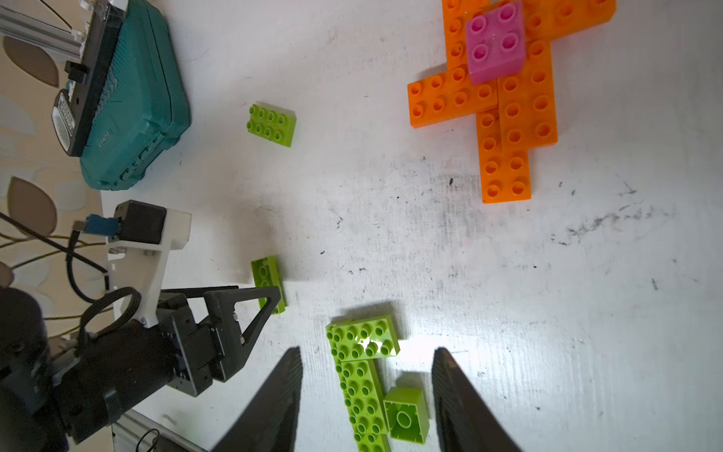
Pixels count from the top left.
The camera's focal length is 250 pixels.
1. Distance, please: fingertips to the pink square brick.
Around 0.192 m
